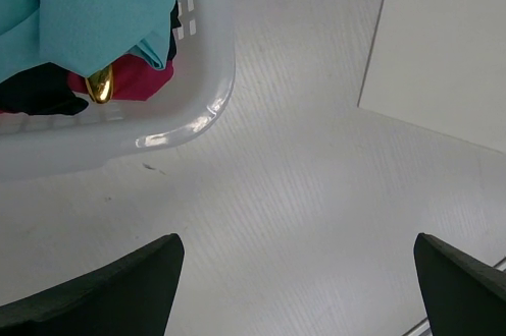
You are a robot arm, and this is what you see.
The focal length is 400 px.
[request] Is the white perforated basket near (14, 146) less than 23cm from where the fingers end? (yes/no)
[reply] yes
